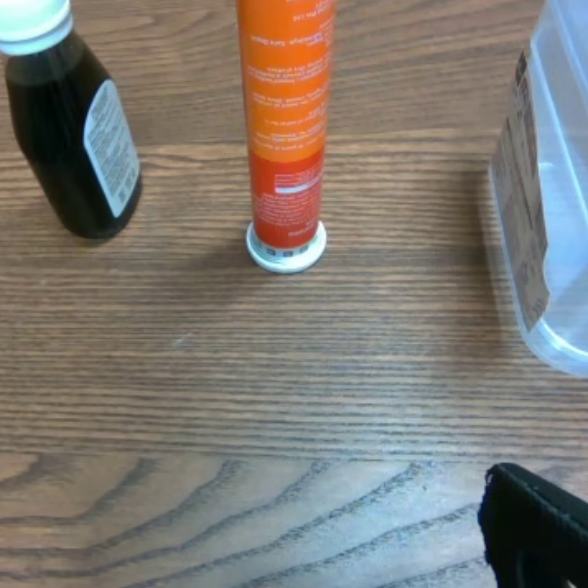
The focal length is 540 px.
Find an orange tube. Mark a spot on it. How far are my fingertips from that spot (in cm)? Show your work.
Where the fingertips would meet: at (219, 482), depth: about 9.5 cm
Orange tube: at (285, 22), depth: about 13.7 cm
Forward = object depth - fingertip depth = 13.7 - 9.5 = 4.2 cm
Right of the fingertips: about 1.7 cm
Down from the fingertips: about -10.4 cm
Straight-line distance = sqrt(forward^2 + right^2 + down^2) = sqrt(4.2^2 + 1.7^2 + (-10.4)^2) = 11.3 cm
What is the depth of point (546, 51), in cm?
17.0
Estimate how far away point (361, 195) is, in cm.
24.8
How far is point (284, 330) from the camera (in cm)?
21.5
